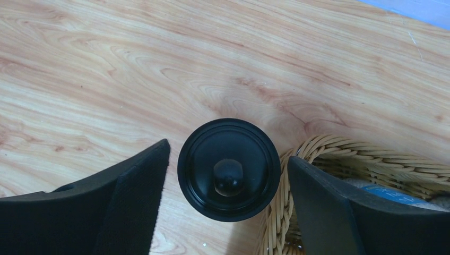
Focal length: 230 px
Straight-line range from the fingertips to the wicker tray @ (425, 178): 166 mm.
